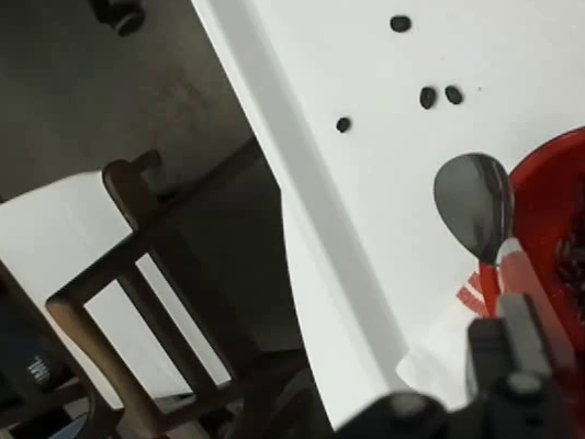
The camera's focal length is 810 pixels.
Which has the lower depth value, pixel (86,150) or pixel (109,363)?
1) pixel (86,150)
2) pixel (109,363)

2

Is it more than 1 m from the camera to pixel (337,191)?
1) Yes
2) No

2

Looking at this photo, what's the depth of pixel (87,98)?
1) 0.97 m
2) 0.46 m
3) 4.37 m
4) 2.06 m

4

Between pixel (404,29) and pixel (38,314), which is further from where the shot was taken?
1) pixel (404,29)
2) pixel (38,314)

2

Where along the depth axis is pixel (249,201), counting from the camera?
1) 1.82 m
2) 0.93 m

1

